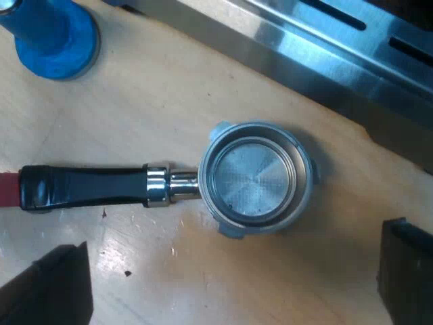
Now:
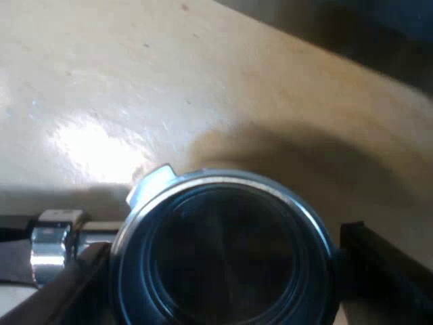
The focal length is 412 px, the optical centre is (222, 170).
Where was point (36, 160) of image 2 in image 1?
[139, 142]
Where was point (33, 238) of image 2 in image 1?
[147, 174]
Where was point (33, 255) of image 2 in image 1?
[146, 182]
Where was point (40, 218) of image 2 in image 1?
[148, 166]
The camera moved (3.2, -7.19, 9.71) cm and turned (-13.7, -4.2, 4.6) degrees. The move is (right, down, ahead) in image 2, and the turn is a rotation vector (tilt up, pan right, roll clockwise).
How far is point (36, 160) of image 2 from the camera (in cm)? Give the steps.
Same point in image 1: (139, 142)
Lens distortion: small
Corrected for the turn = (139, 142) rotated by (13.7, 4.2, -4.6) degrees = (161, 46)
Shift in x = 161 − 36 = 125 px
Pixels from centre = 161 − 222 = -61 px
Depth = (focal length × move right − pixels from centre × move ahead) / shift = (412 × 3.2 − (-61) × 9.71) / 125 = (1318.4 − (-592.31)) / 125 = 1910.71 / 125 = 15.3 cm
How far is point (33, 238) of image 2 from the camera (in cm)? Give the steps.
Same point in image 1: (147, 174)
Lens distortion: small
Corrected for the turn = (147, 174) rotated by (13.7, 4.2, -4.6) degrees = (173, 79)
Shift in y = 79 − 238 = -159 px
Pixels from centre = 79 − 170 = -91 px
Depth = (focal length × move down − pixels from centre × move ahead) / shift = (412 × (-7.19) − (-91) × 9.71) / (-159) = (-2962.28 − (-883.61)) / (-159) = -2078.67 / (-159) = 13.1 cm
